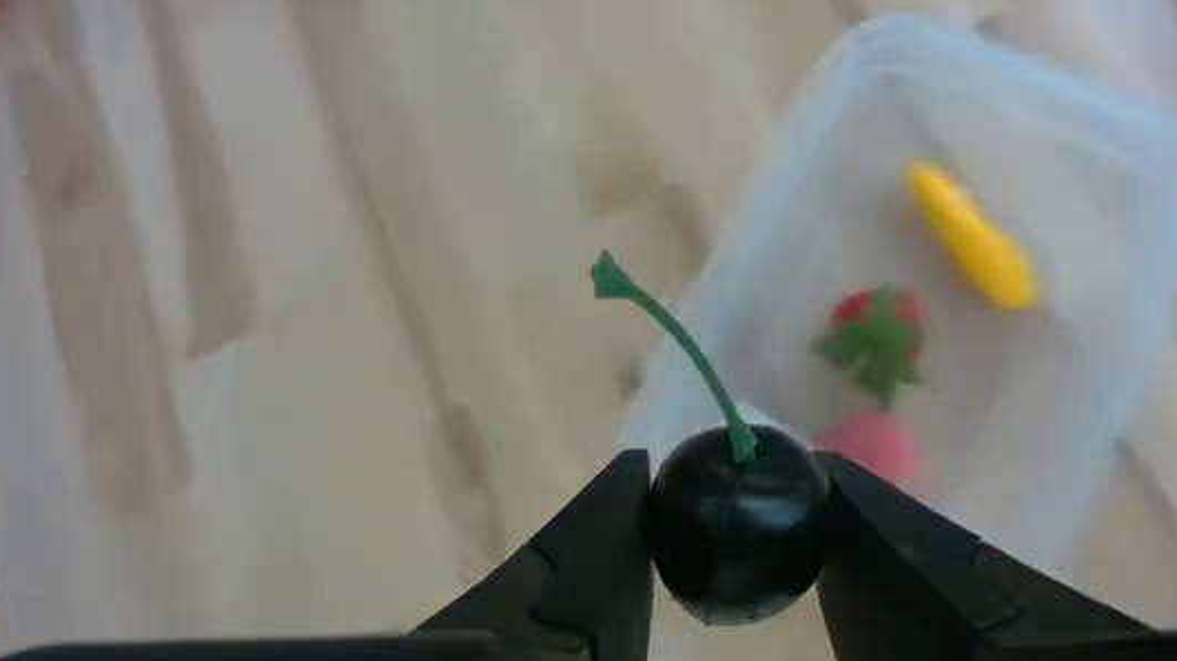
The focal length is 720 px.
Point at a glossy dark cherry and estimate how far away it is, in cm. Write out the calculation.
Position in the image: (734, 515)
Edge pixels: (733, 454), (742, 623)
Apparent size = √((742 − 733)² + (623 − 454)²) = 169 px
Actual size ≈ 2.0 cm
Depth = focal length × actual size / apparent size = 720 × 2.0 / 169 = 8.5 cm
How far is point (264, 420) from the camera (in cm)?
27.9
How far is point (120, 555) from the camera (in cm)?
27.3
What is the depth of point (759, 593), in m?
0.085
